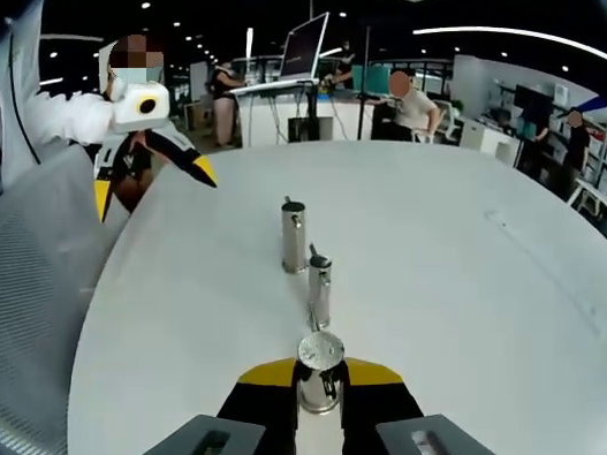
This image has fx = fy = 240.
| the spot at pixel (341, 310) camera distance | 7.4 inches |
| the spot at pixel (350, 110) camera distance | 76.4 inches |
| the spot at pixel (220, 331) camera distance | 6.7 inches |
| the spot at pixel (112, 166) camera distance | 8.3 inches |
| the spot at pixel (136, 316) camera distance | 6.9 inches |
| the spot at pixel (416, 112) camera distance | 76.2 inches |
